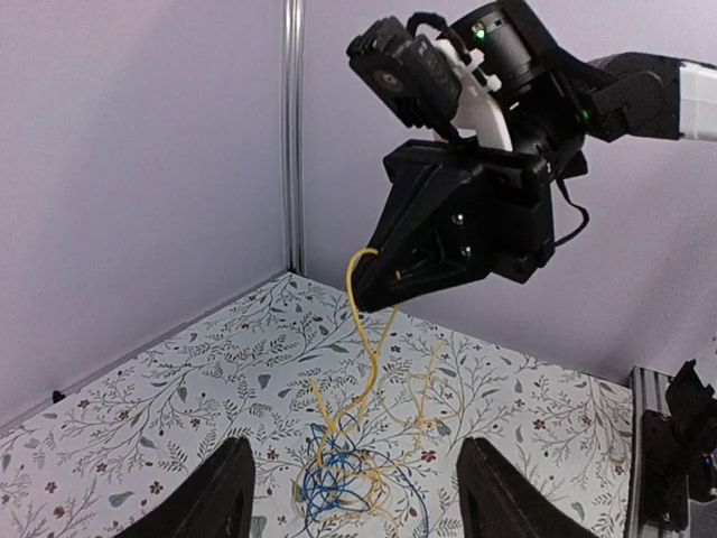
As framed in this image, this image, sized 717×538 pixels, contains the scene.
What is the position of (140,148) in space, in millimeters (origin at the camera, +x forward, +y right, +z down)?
(490, -319, -171)

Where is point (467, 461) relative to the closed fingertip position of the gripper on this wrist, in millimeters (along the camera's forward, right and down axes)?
(-6, 29, -1)

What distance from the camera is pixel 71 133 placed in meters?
0.391

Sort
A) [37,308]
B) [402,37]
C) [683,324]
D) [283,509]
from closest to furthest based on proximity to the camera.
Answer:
1. [402,37]
2. [283,509]
3. [37,308]
4. [683,324]

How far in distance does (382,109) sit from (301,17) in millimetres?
261

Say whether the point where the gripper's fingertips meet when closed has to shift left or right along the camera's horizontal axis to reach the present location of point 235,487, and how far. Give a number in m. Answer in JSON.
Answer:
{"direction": "left", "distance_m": 0.029}

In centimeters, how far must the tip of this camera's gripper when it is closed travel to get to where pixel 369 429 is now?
38.0

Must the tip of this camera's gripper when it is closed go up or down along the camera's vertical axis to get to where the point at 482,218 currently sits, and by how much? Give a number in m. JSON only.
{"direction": "up", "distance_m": 0.075}

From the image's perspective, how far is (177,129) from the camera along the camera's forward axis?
534mm

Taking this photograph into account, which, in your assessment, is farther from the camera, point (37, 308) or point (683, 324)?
point (683, 324)

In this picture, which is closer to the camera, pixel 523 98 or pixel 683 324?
pixel 523 98

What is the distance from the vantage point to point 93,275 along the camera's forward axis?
47.3cm

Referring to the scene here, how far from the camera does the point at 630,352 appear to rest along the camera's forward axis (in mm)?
527

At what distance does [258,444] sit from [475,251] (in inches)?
14.07

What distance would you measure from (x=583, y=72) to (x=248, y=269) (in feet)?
2.244

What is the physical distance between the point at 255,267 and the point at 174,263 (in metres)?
0.203

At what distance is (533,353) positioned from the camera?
24.95 inches

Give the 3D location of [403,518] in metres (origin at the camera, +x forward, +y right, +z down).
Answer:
(0.328, 0.050, 0.259)

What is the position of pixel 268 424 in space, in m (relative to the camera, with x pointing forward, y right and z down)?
(0.441, -0.108, 0.200)

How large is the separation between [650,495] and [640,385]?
23.3 centimetres

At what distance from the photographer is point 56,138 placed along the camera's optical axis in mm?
375

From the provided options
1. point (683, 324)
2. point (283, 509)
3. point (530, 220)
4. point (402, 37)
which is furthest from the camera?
point (683, 324)

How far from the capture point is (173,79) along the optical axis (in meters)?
0.497

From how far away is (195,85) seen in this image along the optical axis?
0.536 meters

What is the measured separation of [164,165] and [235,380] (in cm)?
34.5

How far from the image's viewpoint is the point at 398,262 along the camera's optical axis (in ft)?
0.588

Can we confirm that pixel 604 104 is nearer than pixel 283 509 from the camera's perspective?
Yes
